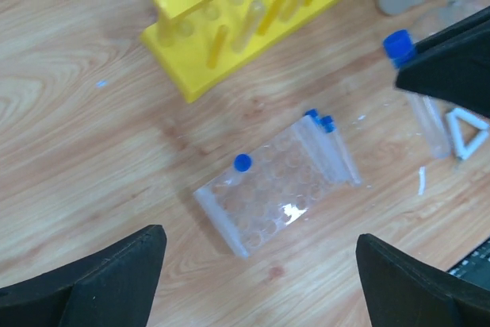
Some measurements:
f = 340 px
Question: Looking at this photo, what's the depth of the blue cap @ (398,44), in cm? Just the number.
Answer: 16

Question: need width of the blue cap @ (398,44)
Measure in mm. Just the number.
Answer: 13

